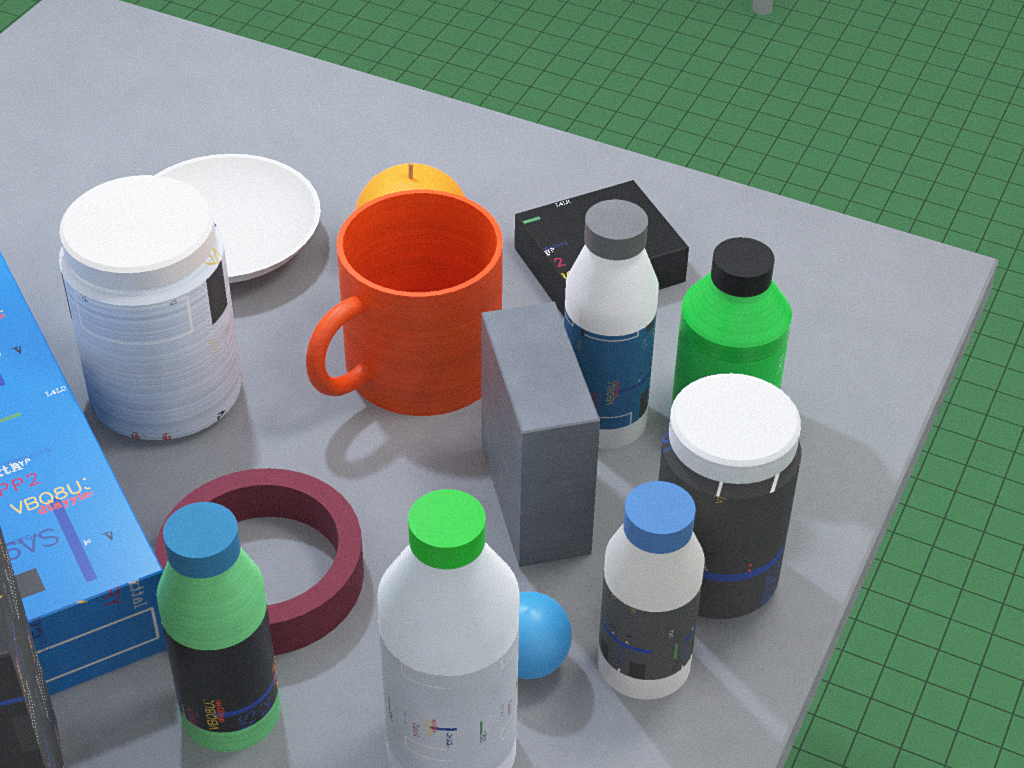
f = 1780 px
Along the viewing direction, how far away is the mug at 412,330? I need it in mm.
904

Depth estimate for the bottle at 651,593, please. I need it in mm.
766

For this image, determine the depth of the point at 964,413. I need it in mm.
1946

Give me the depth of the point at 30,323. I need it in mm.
914

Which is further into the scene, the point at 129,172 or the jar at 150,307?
point at 129,172

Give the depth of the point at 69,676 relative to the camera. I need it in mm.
814

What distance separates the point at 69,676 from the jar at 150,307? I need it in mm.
179

